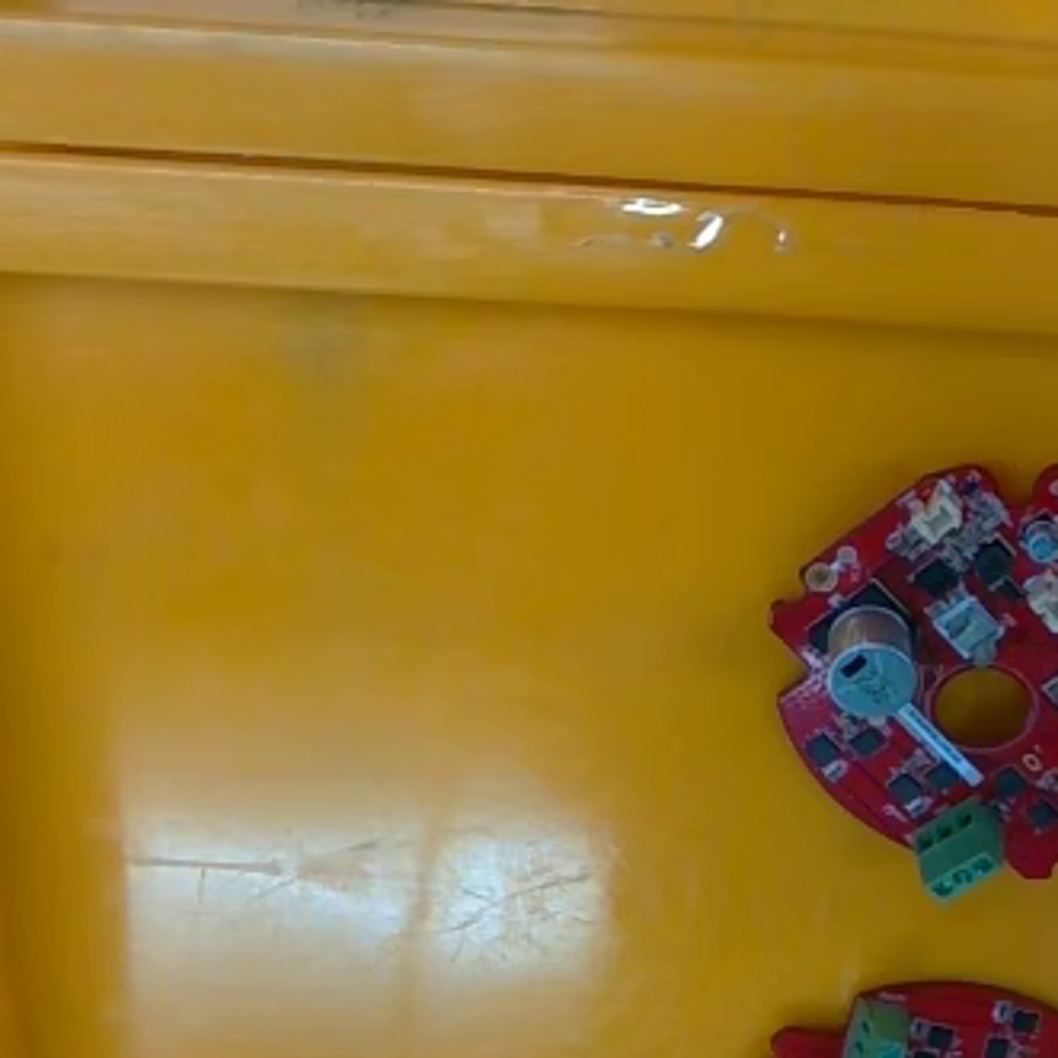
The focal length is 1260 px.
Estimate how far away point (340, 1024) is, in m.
0.286
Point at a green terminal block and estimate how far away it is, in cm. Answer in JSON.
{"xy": [970, 842], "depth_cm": 25.1}
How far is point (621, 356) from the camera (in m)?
0.228
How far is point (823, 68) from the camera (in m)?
0.151
